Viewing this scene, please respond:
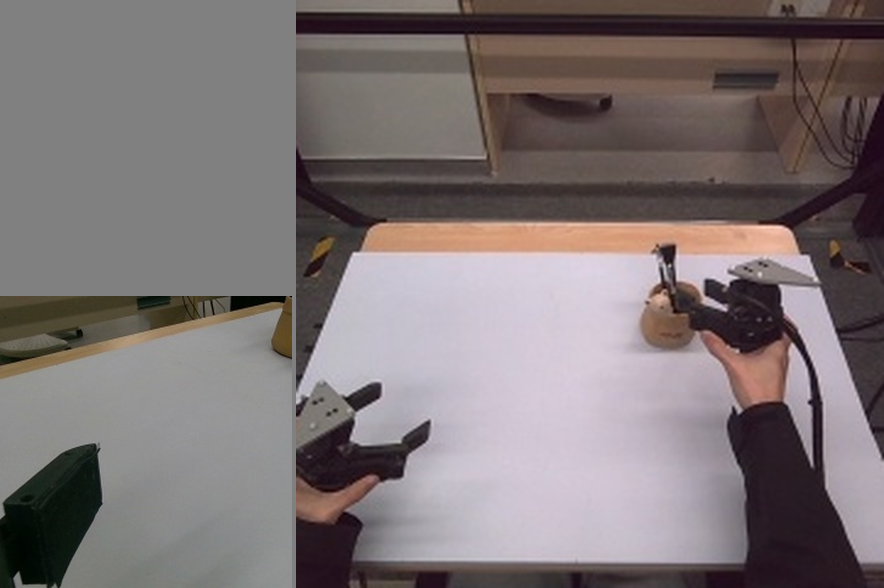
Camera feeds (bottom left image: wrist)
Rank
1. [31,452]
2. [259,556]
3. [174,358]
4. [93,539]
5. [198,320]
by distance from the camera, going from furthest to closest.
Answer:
[198,320] > [174,358] > [31,452] > [93,539] > [259,556]

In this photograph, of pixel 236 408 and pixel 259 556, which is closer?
pixel 259 556

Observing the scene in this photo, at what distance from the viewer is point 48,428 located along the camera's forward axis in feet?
0.971

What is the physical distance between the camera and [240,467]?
0.227 m

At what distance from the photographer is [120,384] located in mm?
353

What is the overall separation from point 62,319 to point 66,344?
463 millimetres

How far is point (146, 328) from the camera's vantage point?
2.184 m

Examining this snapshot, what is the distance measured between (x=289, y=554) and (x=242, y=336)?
388mm

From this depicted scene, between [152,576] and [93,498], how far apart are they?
0.337 feet

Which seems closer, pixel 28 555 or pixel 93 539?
pixel 28 555

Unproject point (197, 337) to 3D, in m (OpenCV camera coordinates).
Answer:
(0.091, -0.182, 0.452)

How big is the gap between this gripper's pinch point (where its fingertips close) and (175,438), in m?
0.153

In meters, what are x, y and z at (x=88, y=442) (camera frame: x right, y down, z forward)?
(-0.056, 0.001, 0.272)

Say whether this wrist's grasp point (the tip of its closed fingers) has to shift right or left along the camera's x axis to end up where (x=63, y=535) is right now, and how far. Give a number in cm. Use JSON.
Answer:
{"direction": "left", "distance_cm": 4.7}

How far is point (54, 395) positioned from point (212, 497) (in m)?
0.238

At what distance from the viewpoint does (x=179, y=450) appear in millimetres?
251

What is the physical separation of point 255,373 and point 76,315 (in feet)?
4.166

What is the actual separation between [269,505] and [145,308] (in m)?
1.546

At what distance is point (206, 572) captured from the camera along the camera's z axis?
0.165 meters

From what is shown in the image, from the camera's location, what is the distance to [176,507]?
0.670ft

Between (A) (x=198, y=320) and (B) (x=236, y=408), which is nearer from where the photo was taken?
(B) (x=236, y=408)

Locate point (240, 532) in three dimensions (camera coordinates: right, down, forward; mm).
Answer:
(67, 65, 182)

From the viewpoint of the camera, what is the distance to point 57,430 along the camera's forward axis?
0.291 meters

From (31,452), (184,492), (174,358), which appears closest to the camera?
(184,492)

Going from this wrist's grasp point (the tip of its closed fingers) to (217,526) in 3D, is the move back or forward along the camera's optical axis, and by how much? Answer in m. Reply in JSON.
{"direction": "forward", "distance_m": 0.077}

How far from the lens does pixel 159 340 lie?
1.488 feet

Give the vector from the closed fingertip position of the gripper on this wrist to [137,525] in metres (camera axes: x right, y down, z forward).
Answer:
(-0.031, 0.054, 0.086)
